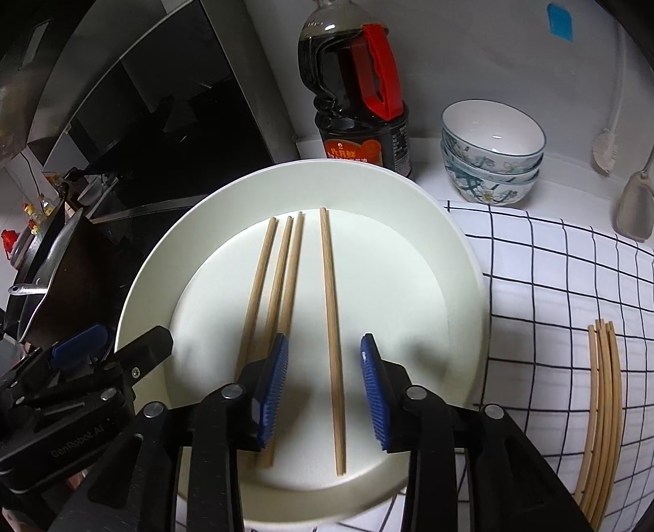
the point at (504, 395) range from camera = 154 millimeters
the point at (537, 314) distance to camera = 181 millimeters
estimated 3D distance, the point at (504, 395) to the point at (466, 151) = 215 millimeters
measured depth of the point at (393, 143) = 240 millimeters
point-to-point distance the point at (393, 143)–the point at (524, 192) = 149 millimeters
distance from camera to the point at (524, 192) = 211 millimeters
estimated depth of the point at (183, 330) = 231 millimeters
